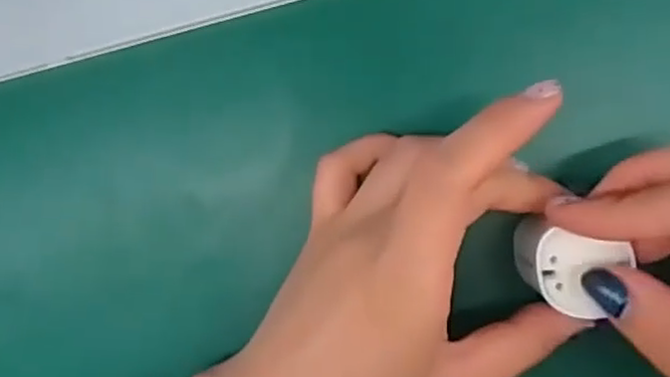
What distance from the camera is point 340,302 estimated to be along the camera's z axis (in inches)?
8.39

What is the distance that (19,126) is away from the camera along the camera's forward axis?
10.58 inches

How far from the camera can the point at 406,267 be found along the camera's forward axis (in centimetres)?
20.0

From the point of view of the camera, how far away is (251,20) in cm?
26.2

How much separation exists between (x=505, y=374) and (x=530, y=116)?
86 mm

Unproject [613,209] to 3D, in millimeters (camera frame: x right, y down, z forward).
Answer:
(78, 5, 207)

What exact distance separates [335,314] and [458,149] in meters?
0.06

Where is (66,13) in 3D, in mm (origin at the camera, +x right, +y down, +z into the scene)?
(-121, -79, 280)

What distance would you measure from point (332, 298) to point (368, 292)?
0.01 metres

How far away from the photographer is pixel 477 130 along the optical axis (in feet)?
0.65

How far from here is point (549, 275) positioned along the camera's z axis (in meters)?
0.23

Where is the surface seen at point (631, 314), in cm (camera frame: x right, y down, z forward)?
(8.1, 3.4, 20.8)

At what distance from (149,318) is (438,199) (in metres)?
0.14

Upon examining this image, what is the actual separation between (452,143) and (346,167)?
2.17 inches

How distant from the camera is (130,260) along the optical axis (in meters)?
0.27

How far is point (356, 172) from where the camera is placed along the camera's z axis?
0.24m

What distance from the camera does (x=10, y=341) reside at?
0.940ft
